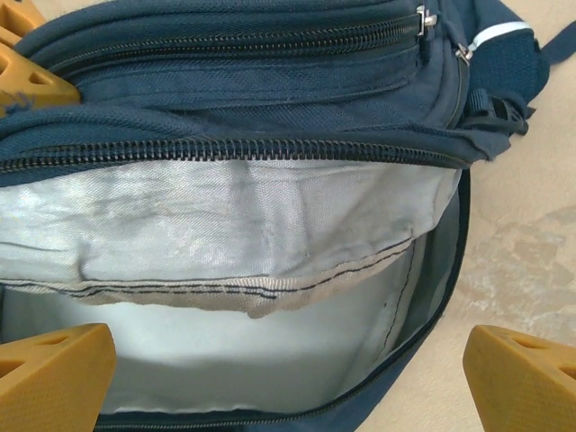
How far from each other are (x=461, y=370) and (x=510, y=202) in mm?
138

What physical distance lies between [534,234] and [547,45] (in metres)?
0.205

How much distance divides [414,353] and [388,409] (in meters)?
0.040

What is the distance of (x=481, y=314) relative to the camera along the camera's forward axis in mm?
247

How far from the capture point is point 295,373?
0.797 feet

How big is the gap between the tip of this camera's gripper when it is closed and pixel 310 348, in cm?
16.6

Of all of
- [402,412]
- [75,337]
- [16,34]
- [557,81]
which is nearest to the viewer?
[75,337]

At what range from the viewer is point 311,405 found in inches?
9.21

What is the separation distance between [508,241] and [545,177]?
0.069 metres

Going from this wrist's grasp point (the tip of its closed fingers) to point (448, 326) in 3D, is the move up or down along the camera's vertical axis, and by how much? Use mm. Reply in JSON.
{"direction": "down", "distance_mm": 43}

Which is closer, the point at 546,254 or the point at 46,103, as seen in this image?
the point at 46,103

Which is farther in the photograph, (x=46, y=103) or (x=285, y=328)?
(x=285, y=328)

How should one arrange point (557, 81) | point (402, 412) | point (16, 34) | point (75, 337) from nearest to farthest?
point (75, 337) → point (16, 34) → point (402, 412) → point (557, 81)

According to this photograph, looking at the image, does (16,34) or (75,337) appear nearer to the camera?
(75,337)

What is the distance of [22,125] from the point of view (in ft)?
0.305

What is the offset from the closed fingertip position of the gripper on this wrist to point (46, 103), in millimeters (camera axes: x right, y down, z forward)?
(-76, -70, 14)

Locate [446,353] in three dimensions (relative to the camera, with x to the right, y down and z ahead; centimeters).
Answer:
(10.7, 9.4, 23.9)

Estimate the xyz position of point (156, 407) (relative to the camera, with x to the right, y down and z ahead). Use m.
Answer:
(-0.092, 0.133, 0.241)

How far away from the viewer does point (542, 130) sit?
304 mm

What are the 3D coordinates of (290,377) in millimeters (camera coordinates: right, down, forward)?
(0, 112, 242)

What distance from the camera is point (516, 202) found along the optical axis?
279 mm

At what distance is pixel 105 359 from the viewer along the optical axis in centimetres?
9.3

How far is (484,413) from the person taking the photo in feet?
0.283

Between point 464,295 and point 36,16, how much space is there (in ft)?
0.925

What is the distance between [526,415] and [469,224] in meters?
0.227

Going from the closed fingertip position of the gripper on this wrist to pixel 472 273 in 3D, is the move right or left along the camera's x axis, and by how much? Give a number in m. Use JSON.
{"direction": "right", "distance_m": 0.135}

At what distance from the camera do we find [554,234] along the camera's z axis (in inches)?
10.44
